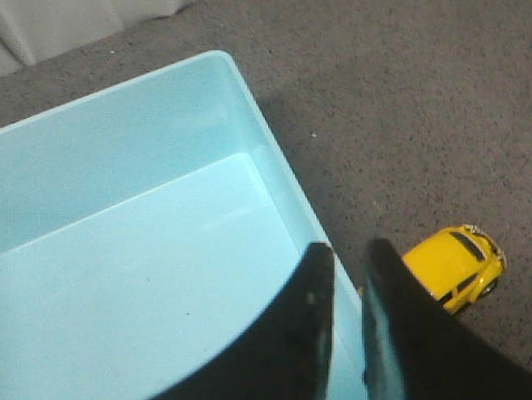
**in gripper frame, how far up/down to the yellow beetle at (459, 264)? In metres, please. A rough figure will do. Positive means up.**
-0.11

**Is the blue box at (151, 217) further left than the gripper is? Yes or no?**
yes

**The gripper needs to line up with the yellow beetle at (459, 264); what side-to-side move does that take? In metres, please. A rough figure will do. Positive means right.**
0.07

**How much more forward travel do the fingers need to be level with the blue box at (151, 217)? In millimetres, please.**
268

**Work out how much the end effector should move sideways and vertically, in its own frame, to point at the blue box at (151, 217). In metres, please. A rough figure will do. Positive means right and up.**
-0.14, -0.12

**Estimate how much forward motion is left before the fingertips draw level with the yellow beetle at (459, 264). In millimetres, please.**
187

